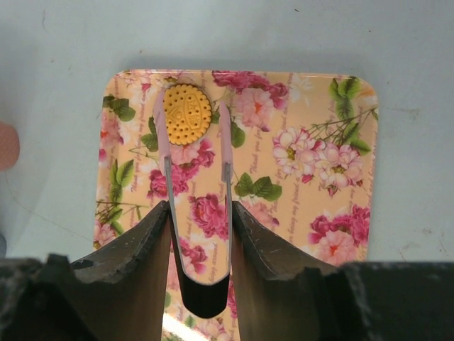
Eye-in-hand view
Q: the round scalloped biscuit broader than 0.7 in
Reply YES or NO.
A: YES
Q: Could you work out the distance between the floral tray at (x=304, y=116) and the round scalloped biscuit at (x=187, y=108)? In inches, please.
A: 3.7
